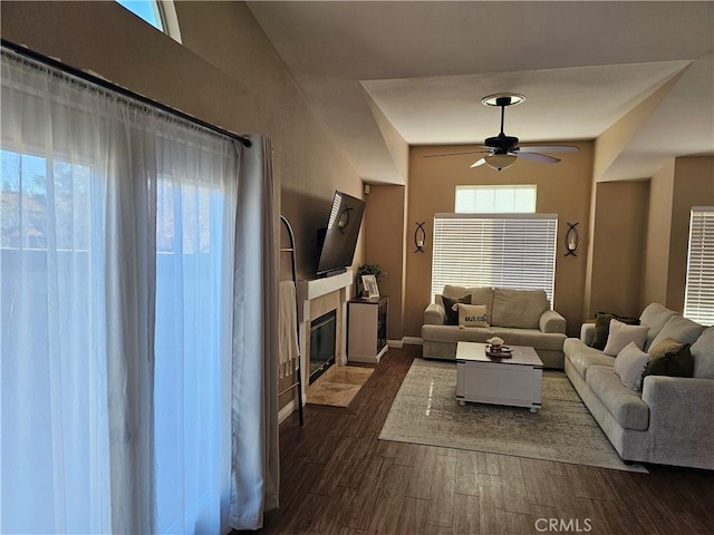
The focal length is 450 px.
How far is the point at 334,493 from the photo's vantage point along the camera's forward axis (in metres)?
2.83

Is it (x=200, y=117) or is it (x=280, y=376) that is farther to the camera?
(x=280, y=376)

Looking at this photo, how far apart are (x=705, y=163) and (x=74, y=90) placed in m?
5.97

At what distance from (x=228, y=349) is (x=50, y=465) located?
1014 millimetres

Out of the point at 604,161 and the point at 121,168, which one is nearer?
the point at 121,168

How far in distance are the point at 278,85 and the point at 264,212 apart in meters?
1.81

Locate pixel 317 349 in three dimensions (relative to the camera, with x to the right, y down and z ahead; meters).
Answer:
(-0.43, 0.90, 4.97)

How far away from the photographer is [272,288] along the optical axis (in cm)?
254

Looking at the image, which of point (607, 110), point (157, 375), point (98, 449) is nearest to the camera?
point (98, 449)

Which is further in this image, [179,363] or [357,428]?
[357,428]

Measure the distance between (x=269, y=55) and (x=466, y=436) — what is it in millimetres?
3435

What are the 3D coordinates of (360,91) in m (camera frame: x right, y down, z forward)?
(0.04, -1.61, 4.15)

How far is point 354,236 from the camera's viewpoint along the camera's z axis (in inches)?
212

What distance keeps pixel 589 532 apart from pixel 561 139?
16.7ft

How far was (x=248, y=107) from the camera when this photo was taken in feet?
10.0

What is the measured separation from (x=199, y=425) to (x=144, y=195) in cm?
119

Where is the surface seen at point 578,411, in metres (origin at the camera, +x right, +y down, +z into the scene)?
(2.06, 1.34, 4.21)

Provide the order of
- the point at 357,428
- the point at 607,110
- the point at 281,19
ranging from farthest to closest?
the point at 607,110 > the point at 357,428 > the point at 281,19

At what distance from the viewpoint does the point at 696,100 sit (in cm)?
384

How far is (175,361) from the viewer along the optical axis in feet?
6.68

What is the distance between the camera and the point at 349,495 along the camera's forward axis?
2.82 metres

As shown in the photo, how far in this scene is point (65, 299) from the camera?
1505 millimetres

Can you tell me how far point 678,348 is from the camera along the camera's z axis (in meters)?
3.40
